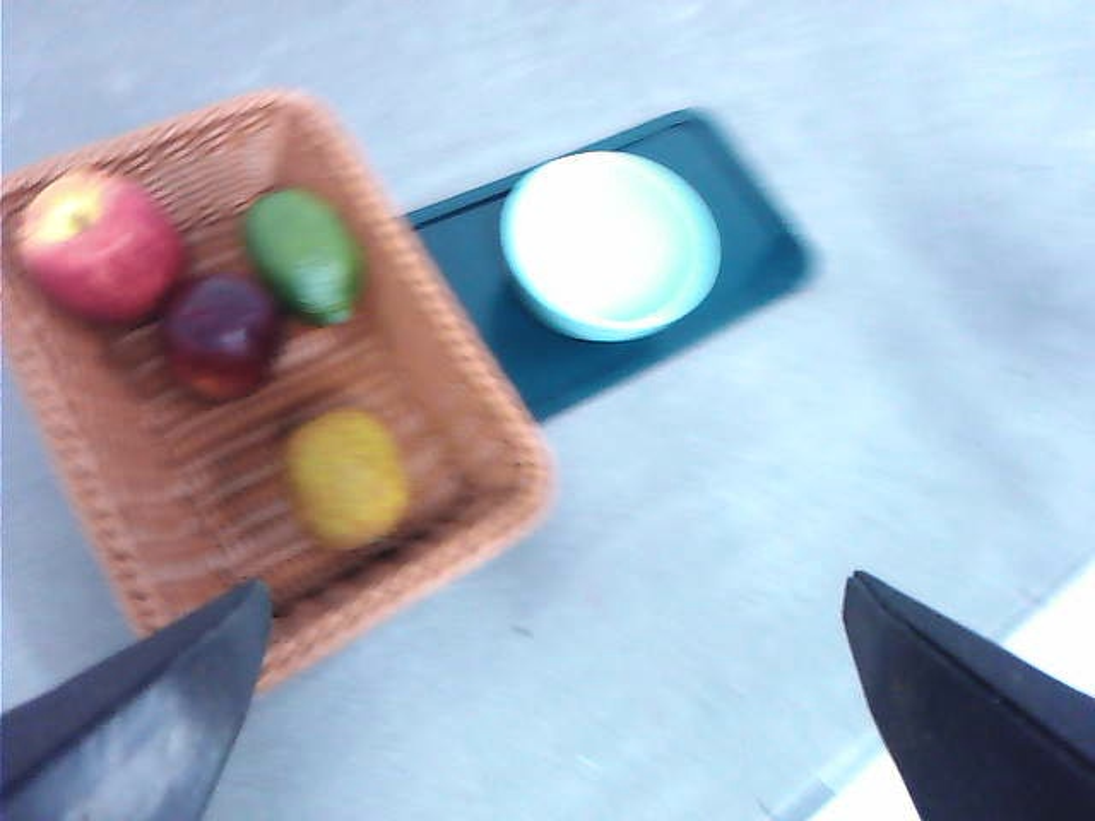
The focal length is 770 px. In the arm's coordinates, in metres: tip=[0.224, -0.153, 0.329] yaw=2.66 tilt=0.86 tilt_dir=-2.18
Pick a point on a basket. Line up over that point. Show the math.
Basket: at (156, 496)
Going straight down, the gripper lands at: (474, 753)
Error right in the picture ≈ -0.164 m
Error up in the picture ≈ 0.113 m
Picture right, in the arm's axes = (cos(yaw), sin(yaw)) = (cos(2.66), sin(2.66)) = (-0.886, 0.463)
Picture up, in the arm's axes = (-sin(yaw), cos(yaw)) = (-0.463, -0.886)
Move = error right · picture right + error up · picture up = -0.164 · (-0.886, 0.463) + 0.113 · (-0.463, -0.886) = (0.093, -0.176) m
Target = tip + move = (0.224, -0.153) + (0.093, -0.176) = (0.317, -0.329) m
Distance to move = √(0.093² + (-0.176)²) = 0.199 m
Lined up before the move (within 0.02 m)? 0.199 ≥ 0.02, so no
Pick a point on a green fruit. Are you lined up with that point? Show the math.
Green fruit: at (303, 255)
Going straight down, the gripper lands at: (474, 753)
Error right in the picture ≈ -0.105 m
Error up in the picture ≈ 0.232 m
Picture right, in the arm's axes = (cos(yaw), sin(yaw)) = (cos(2.66), sin(2.66)) = (-0.886, 0.463)
Picture up, in the arm's axes = (-sin(yaw), cos(yaw)) = (-0.463, -0.886)
Move = error right · picture right + error up · picture up = -0.105 · (-0.886, 0.463) + 0.232 · (-0.463, -0.886) = (-0.014, -0.254) m
Target = tip + move = (0.224, -0.153) + (-0.014, -0.254) = (0.210, -0.407) m
Distance to move = √((-0.014)² + (-0.254)²) = 0.254 m
Lined up (within 0.02 m)? 0.254 ≥ 0.02, so no
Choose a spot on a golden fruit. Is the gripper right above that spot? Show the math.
Golden fruit: at (348, 476)
Going straight down, the gripper lands at: (474, 753)
Error right in the picture ≈ -0.070 m
Error up in the picture ≈ 0.117 m
Picture right, in the arm's axes = (cos(yaw), sin(yaw)) = (cos(2.66), sin(2.66)) = (-0.886, 0.463)
Picture up, in the arm's axes = (-sin(yaw), cos(yaw)) = (-0.463, -0.886)
Move = error right · picture right + error up · picture up = -0.070 · (-0.886, 0.463) + 0.117 · (-0.463, -0.886) = (0.008, -0.136) m
Target = tip + move = (0.224, -0.153) + (0.008, -0.136) = (0.232, -0.289) m
Distance to move = √(0.008² + (-0.136)²) = 0.136 m
Lined up (within 0.02 m)? 0.136 ≥ 0.02, so no
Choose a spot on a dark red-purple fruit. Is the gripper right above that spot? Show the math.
Dark red-purple fruit: at (219, 336)
Going straight down, the gripper lands at: (474, 753)
Error right in the picture ≈ -0.137 m
Error up in the picture ≈ 0.179 m
Picture right, in the arm's axes = (cos(yaw), sin(yaw)) = (cos(2.66), sin(2.66)) = (-0.886, 0.463)
Picture up, in the arm's axes = (-sin(yaw), cos(yaw)) = (-0.463, -0.886)
Move = error right · picture right + error up · picture up = -0.137 · (-0.886, 0.463) + 0.179 · (-0.463, -0.886) = (0.039, -0.222) m
Target = tip + move = (0.224, -0.153) + (0.039, -0.222) = (0.263, -0.375) m
Distance to move = √(0.039² + (-0.222)²) = 0.225 m
Lined up (within 0.02 m)? 0.225 ≥ 0.02, so no
